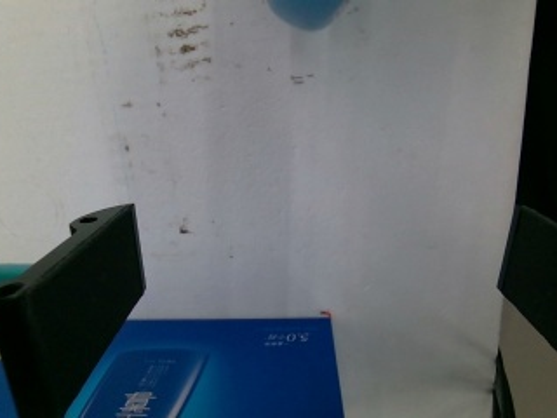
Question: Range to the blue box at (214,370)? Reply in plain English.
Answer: Judging by eye, the blue box at (214,370) is 25.7cm from the camera.

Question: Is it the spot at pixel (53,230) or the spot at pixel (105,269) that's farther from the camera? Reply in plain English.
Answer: Given the spot at pixel (53,230) and the spot at pixel (105,269), the farther one from the lens is the spot at pixel (53,230).

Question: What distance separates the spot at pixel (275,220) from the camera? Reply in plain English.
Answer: The z-distance from the camera to the spot at pixel (275,220) is 29.7cm.

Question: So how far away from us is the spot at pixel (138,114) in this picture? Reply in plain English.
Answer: The spot at pixel (138,114) has a depth from the camera of 28.2cm.

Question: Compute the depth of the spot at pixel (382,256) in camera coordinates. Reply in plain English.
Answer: The camera's distance to the spot at pixel (382,256) comes out to 30.1cm.

